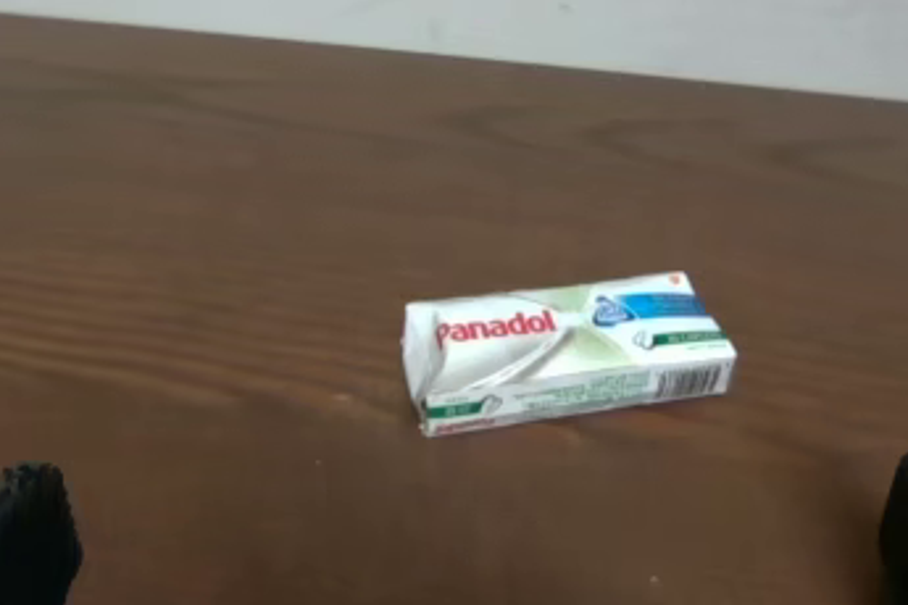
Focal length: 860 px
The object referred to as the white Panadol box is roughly 12 centimetres long.
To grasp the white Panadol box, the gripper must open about 5 centimetres.
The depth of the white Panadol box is 32 centimetres.
